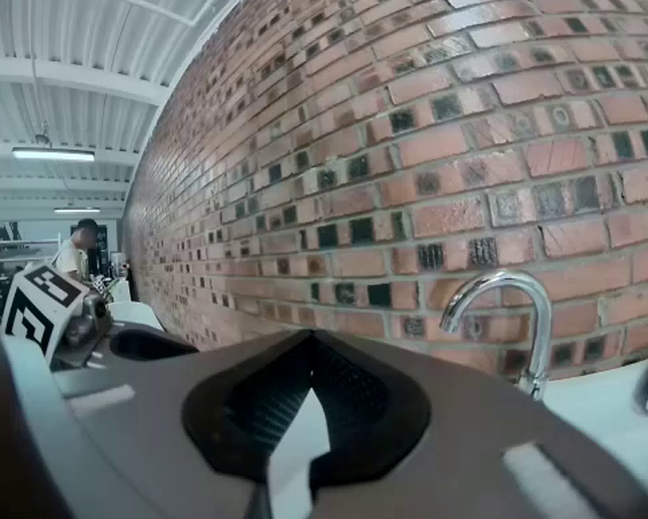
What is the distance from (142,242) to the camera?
1893 millimetres

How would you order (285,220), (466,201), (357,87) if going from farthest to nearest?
1. (285,220)
2. (357,87)
3. (466,201)

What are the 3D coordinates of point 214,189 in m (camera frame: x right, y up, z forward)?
(-0.418, 0.262, 0.674)

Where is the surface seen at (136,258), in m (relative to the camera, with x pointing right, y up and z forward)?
(-2.820, -0.071, 2.366)

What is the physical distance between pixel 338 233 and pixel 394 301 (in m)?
0.169

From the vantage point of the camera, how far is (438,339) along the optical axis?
1.059 feet

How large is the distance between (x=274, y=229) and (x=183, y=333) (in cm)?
119.0

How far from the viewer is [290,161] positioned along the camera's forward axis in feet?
1.466

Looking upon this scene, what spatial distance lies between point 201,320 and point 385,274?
946 millimetres

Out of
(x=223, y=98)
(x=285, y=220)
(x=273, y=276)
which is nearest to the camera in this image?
(x=285, y=220)

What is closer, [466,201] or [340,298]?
[466,201]

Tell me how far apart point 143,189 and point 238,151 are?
2.249 m

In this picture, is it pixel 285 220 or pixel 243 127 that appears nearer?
pixel 285 220

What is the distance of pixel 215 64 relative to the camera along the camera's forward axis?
0.633 m

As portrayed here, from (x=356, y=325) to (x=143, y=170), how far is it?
292.6 cm

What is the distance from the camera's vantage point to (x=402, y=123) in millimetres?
297

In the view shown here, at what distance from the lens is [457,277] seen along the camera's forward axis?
295mm

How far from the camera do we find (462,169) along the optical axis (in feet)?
0.862

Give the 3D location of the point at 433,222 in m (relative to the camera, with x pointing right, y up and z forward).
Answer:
(0.178, 0.056, 0.303)

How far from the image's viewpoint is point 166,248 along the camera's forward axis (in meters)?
1.172

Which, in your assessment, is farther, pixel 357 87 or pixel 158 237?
pixel 158 237

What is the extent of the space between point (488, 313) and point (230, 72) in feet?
3.581

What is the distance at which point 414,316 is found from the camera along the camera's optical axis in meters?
0.342
